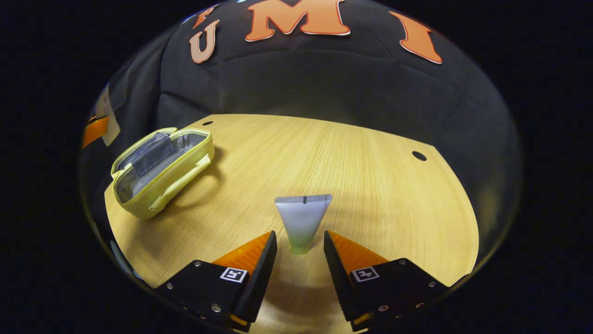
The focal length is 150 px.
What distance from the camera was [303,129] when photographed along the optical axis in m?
0.465

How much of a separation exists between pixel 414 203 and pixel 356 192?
128 millimetres

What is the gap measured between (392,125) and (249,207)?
22.89 inches

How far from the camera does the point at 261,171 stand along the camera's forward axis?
1.001ft

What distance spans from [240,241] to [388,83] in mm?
621

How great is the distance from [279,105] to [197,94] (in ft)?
1.506

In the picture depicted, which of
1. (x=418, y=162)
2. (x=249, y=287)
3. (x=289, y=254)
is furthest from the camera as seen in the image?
(x=418, y=162)

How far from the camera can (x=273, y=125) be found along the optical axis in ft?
1.662

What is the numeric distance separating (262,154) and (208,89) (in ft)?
1.959

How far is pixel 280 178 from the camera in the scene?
28.7cm

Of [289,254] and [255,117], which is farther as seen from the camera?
[255,117]

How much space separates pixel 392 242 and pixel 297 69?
0.618 m

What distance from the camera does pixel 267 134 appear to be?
1.459ft

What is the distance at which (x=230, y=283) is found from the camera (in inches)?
2.37

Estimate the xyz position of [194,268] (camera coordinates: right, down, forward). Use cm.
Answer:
(-6.3, 6.3, 6.6)

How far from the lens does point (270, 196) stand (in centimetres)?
25.2

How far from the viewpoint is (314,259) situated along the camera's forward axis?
0.167 m

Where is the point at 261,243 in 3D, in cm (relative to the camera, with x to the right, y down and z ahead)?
(-2.8, 6.2, 12.3)

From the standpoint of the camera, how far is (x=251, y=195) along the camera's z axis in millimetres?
253

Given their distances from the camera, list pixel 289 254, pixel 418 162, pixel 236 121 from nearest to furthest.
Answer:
1. pixel 289 254
2. pixel 418 162
3. pixel 236 121

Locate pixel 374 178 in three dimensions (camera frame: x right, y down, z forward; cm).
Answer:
(16.5, -0.7, 28.0)

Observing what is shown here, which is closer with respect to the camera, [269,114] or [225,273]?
[225,273]

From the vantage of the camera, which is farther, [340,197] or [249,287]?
[340,197]
